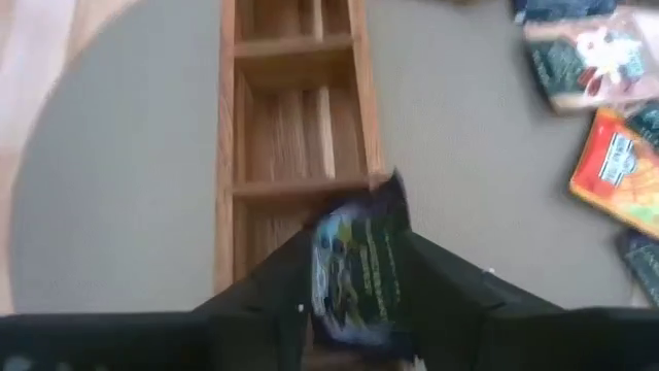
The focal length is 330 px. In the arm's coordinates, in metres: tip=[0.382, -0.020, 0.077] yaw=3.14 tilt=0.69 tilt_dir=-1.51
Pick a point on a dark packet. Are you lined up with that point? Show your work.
Dark packet: pixel (359, 269)
Spot straight below the gripper: (356, 254)
Gap right in the picture ~ 0.001 m
Gap up in the picture ~ -0.006 m
Picture right, in the arm's axes = (cos(yaw), sin(yaw)) = (cos(3.14), sin(3.14)) = (-1.000, 0.002)
Picture up, in the arm's axes = (-sin(yaw), cos(yaw)) = (-0.002, -1.000)
Move = gap right * picture right + gap up * picture up = 0.001 * (-1.000, 0.002) + (-0.006) * (-0.002, -1.000) = (-0.001, 0.006) m
Goal = tip + move = (0.382, -0.020) + (-0.001, 0.006) = (0.381, -0.014) m
Distance to move = sqrt((-0.001)**2 + 0.006**2) = 0.006 m
Lined up (within 0.02 m)? 0.006 < 0.02, so yes
